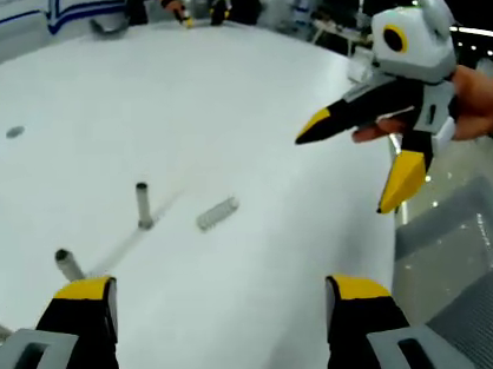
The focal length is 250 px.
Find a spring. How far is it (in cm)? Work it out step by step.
Location: (217, 215)
Edges: (197, 227), (238, 200)
Apparent size = sqrt((238 - 197)^2 + (227 - 200)^2) = 49 px
Actual size: about 5.5 cm
Distance = focal length * actual size / apparent size = 250 * 5.5 / 49 = 28.1 cm
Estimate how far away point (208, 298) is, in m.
0.200
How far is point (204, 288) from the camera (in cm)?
20.7
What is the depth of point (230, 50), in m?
0.869
